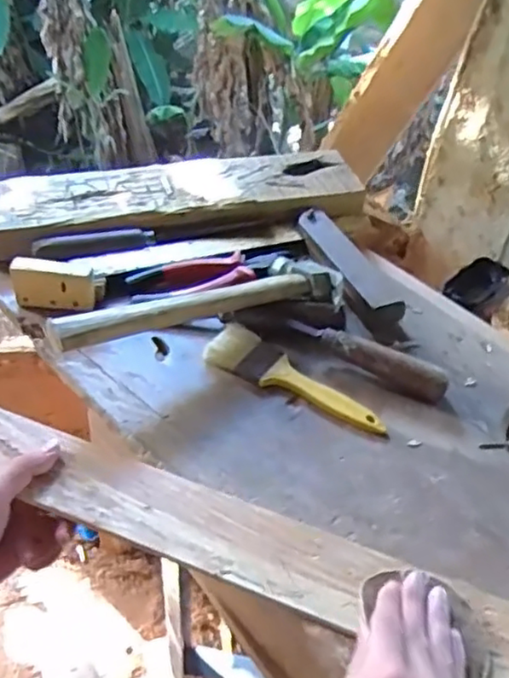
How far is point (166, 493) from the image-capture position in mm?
492

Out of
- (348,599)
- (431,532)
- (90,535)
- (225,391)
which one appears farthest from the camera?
(90,535)

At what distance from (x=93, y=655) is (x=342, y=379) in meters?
0.803

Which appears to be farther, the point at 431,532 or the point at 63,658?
the point at 63,658

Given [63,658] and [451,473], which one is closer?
[451,473]

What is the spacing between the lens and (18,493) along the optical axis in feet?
1.587

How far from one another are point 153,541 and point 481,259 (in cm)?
61.7

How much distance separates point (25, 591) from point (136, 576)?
8.15 inches

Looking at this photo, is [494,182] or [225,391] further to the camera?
[494,182]

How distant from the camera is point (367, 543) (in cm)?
48.0

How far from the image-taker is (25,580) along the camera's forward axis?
1232 millimetres

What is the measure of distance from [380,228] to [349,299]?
31.9cm

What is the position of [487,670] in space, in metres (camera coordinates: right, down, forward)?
(0.148, 0.211, 0.408)

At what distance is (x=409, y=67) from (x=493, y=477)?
71.3cm

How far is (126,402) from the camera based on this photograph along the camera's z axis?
57.3 centimetres

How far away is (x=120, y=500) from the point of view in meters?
0.488

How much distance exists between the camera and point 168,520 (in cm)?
47.2

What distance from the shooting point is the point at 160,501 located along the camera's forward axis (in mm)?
488

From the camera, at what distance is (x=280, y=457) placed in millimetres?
535

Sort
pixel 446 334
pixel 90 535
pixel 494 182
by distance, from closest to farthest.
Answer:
pixel 446 334, pixel 494 182, pixel 90 535

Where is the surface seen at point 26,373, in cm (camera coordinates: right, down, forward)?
(-38.7, 5.7, 108.7)

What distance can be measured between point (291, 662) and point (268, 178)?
543 mm

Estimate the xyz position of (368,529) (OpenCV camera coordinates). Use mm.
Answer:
(87, 145, 489)
